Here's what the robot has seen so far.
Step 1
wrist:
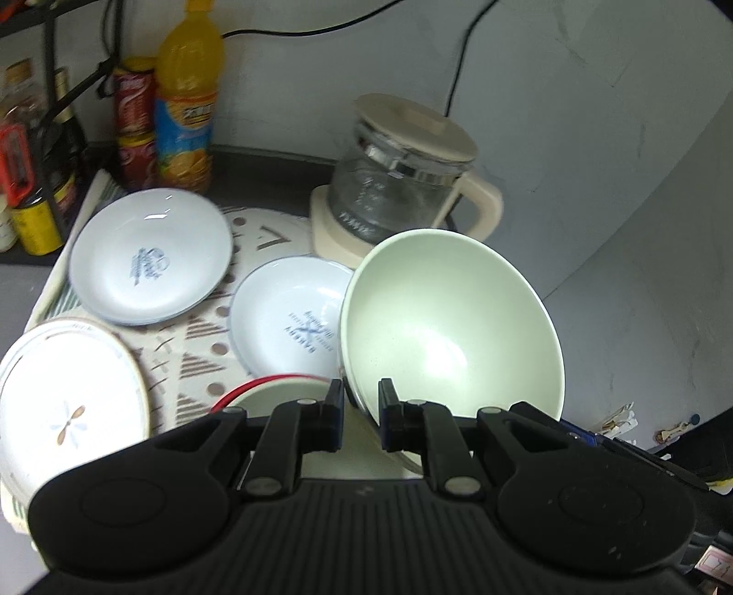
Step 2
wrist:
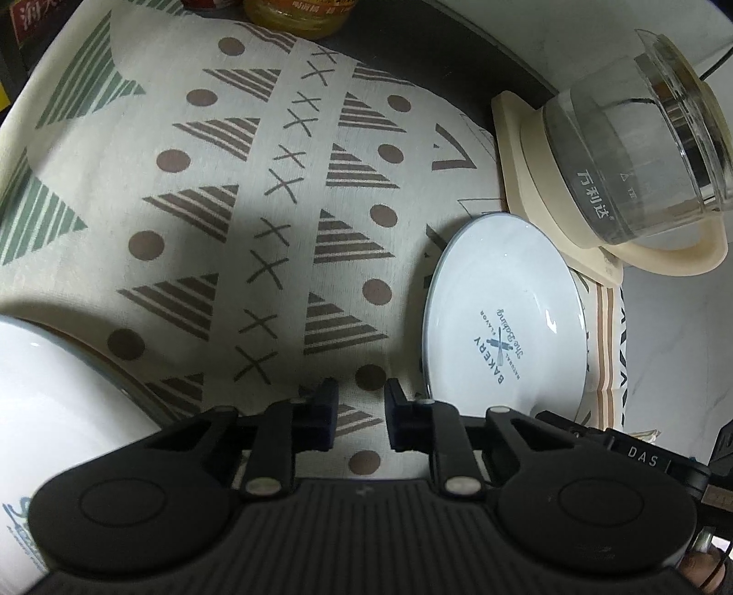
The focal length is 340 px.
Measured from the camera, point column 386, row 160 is 0.198 metres away.
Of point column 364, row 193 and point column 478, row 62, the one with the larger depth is point column 478, row 62.
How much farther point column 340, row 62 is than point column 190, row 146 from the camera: 0.046 metres.
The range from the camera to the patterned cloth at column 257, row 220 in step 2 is 0.157 metres.
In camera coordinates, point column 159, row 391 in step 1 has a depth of 0.279 metres.
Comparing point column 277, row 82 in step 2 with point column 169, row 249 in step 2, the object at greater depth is point column 277, row 82 in step 2.
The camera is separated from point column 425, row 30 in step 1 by 0.331 metres.
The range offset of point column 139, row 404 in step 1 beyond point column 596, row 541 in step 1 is 0.211 metres.
